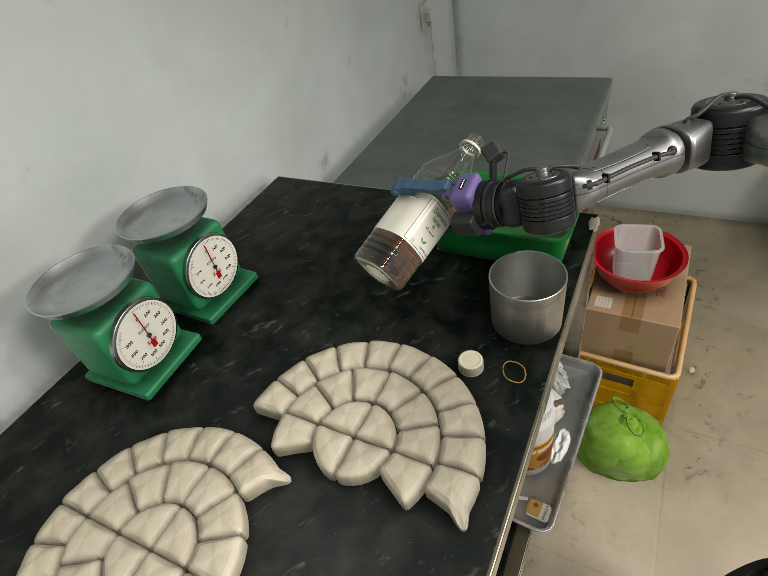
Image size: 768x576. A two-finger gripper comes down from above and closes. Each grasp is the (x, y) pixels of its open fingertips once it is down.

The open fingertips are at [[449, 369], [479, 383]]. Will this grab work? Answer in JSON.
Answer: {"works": false, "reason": "slips"}

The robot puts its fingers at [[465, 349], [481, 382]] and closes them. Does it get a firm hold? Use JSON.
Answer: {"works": true}

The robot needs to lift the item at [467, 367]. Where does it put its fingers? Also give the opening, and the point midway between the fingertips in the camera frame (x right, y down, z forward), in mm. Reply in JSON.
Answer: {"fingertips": [[451, 367], [491, 365]], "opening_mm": 58, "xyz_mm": [126, 113, 723]}

